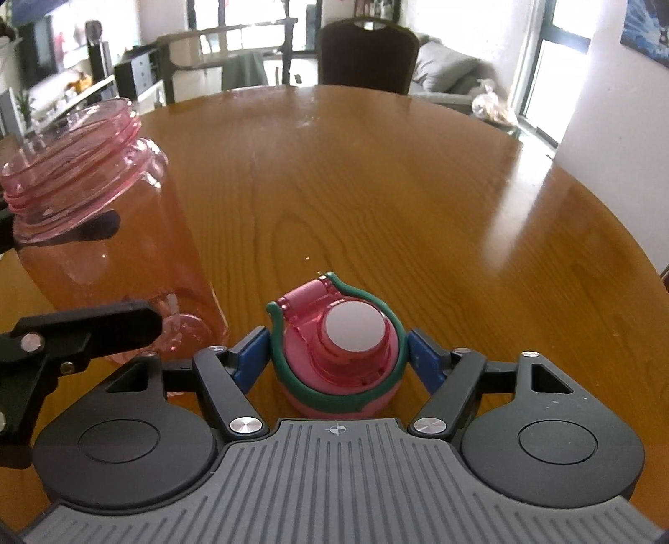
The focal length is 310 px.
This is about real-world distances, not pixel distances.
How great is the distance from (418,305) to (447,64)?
6.761 ft

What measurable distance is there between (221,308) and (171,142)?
0.316 metres

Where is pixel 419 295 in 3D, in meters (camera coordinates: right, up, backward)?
(0.052, -0.017, -0.212)

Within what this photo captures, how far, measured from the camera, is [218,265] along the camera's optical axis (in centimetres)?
21.9

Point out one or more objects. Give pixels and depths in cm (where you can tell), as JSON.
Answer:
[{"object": "pink cap", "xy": [338, 347], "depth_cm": 11.1}, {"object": "bottle", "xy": [105, 217]}]

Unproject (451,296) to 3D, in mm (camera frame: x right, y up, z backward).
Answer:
(77, -18, -213)

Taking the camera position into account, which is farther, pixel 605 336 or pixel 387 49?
pixel 387 49

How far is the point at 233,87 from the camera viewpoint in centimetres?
78.0

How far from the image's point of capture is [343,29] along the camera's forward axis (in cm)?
88.7

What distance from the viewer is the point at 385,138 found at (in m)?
0.385

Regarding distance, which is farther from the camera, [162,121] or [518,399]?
[162,121]

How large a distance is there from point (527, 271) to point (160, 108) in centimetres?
66.7

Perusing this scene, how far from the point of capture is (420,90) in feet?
5.553

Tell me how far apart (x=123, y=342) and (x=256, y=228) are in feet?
0.591

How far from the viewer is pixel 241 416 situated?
0.205 ft

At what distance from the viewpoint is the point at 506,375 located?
0.272 ft

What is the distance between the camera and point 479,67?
153.3 cm

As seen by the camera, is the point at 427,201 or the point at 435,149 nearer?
the point at 427,201
